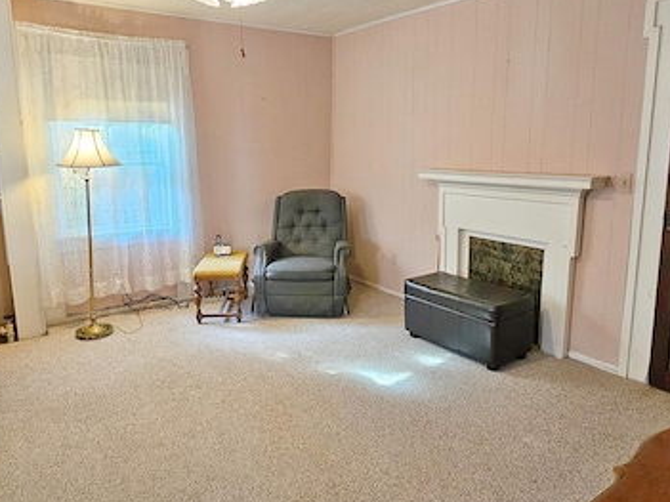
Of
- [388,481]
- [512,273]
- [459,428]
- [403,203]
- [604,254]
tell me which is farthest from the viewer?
[403,203]

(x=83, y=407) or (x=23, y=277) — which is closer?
(x=83, y=407)

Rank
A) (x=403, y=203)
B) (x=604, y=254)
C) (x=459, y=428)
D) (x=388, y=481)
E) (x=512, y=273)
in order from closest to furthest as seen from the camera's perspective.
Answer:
(x=388, y=481) → (x=459, y=428) → (x=604, y=254) → (x=512, y=273) → (x=403, y=203)

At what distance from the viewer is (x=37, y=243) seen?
384cm

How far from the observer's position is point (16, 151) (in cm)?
361

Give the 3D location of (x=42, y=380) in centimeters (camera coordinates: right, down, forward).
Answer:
(-174, 77, 312)

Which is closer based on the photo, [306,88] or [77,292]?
[77,292]

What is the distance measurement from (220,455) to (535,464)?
1408 mm

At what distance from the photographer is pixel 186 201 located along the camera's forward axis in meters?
4.41

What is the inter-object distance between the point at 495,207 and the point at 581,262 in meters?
0.70

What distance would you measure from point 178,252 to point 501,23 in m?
3.14

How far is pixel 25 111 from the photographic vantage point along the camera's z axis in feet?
12.2

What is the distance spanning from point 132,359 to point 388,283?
239 centimetres

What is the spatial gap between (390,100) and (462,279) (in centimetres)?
178

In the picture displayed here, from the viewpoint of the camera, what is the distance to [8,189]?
3.63m

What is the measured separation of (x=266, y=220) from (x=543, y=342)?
8.92 feet

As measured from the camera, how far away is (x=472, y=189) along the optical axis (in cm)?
381

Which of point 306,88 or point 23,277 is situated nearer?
point 23,277

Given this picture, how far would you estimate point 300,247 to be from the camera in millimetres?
4679

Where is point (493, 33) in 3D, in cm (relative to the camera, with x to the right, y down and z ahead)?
(112, -154, 356)

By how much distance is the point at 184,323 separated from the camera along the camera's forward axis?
4.12m

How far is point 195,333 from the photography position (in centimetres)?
390

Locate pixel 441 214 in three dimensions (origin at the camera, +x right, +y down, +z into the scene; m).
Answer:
(0.85, -0.30, 4.08)
